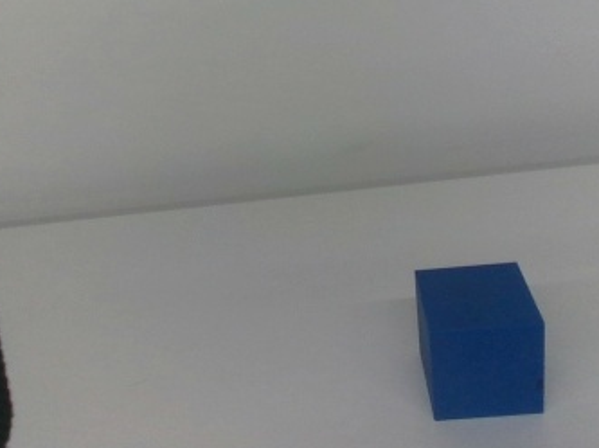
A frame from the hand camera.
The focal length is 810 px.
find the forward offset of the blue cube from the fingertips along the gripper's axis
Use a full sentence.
The along-axis distance from the fingertips to the blue cube works out to 20.5 cm.

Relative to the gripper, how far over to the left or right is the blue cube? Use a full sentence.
To be in line with the blue cube, the fingertips should slide 7.9 cm right.

